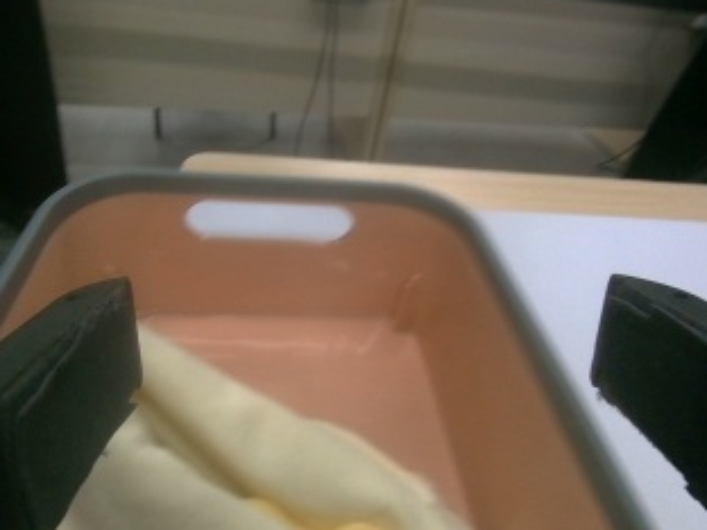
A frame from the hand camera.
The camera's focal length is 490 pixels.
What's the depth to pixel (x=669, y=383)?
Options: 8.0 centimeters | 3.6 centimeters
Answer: 8.0 centimeters
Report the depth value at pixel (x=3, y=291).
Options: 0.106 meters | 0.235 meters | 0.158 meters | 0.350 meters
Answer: 0.158 meters
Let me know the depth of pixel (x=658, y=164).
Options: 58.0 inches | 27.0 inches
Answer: 58.0 inches
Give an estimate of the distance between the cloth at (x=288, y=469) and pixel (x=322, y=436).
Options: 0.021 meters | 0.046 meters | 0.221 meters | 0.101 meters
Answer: 0.021 meters
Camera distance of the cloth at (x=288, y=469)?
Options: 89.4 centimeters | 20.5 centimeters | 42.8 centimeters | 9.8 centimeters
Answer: 20.5 centimeters
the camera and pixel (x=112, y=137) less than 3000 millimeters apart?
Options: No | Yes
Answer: Yes
